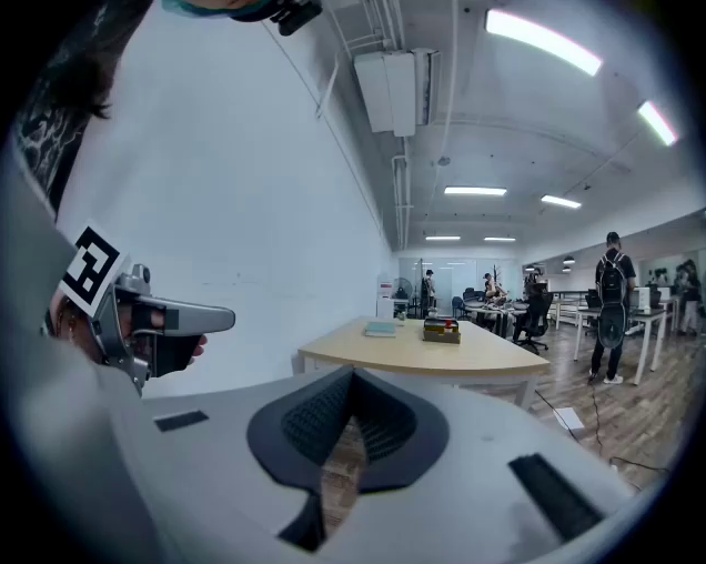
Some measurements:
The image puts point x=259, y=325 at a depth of 1.7 ft.
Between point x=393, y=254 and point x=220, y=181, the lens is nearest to point x=220, y=181.
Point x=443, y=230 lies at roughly 17.2 ft from the camera.
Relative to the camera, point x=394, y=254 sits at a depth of 19.1 ft.
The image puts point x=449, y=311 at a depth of 18.2 ft.
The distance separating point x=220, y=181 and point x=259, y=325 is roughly 1.5 ft.
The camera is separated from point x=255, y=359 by 1.6 ft.
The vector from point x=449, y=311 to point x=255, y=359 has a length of 20.9 ft.
